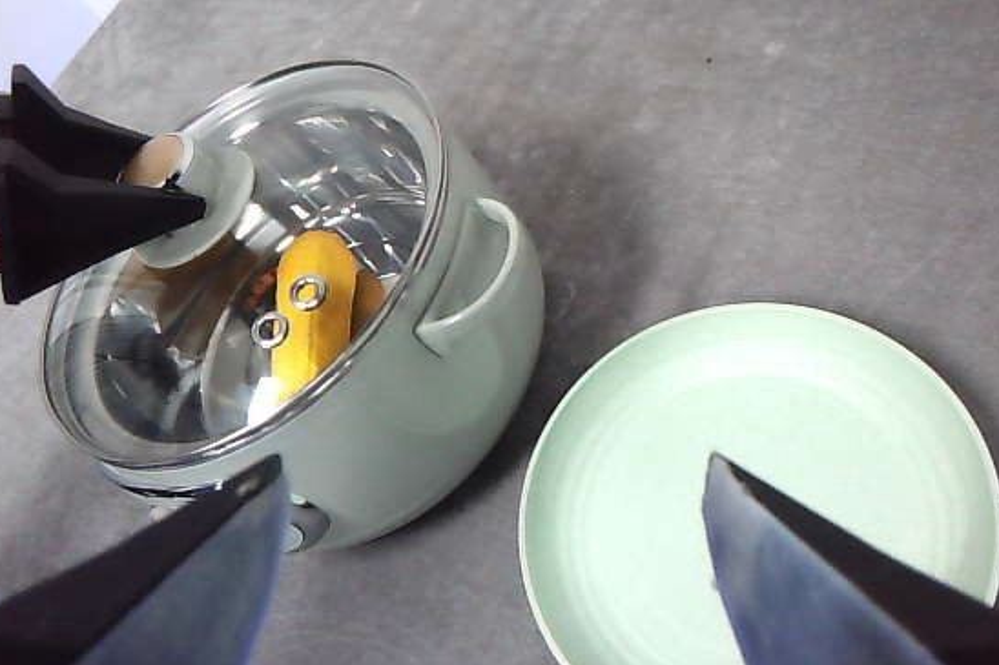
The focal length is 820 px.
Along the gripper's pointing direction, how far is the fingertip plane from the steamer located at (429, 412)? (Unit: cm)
22 cm
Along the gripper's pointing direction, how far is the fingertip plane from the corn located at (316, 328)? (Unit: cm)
27 cm
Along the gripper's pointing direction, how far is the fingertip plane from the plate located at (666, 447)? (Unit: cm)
24 cm
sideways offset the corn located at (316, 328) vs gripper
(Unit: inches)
4 in to the left
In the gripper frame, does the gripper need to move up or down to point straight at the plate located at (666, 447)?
down
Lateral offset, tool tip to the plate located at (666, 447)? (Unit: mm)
83 mm to the right
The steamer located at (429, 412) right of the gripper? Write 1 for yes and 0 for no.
0
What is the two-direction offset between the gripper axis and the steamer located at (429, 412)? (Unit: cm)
3 cm to the left and 11 cm down
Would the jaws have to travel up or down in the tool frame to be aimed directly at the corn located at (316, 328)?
down
